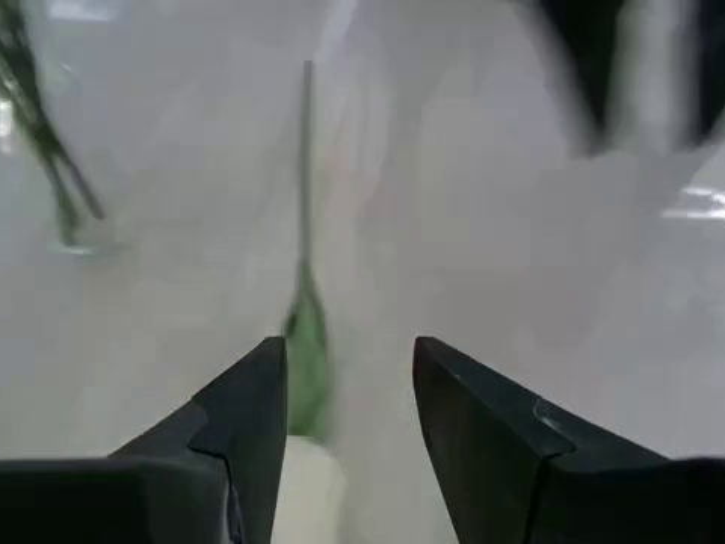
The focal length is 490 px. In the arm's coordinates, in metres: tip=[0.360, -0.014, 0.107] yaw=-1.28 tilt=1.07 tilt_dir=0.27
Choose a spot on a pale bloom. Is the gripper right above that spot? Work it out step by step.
Pale bloom: pixel (308, 484)
Spot straight below the gripper: (325, 496)
Error right in the picture ≈ -0.007 m
Error up in the picture ≈ 0.005 m
Picture right, in the arm's axes = (cos(yaw), sin(yaw)) = (cos(-1.28), sin(-1.28)) = (0.287, -0.958)
Picture up, in the arm's axes = (-sin(yaw), cos(yaw)) = (0.958, 0.287)
Move = error right × picture right + error up × picture up = -0.007 × (0.287, -0.958) + 0.005 × (0.958, 0.287) = (0.003, 0.008) m
Goal = tip + move = (0.360, -0.014) + (0.003, 0.008) = (0.363, -0.006) m
Length of the move = √(0.003² + 0.008²) = 0.009 m
Lined up (within 0.02 m)? 0.009 < 0.02, so yes
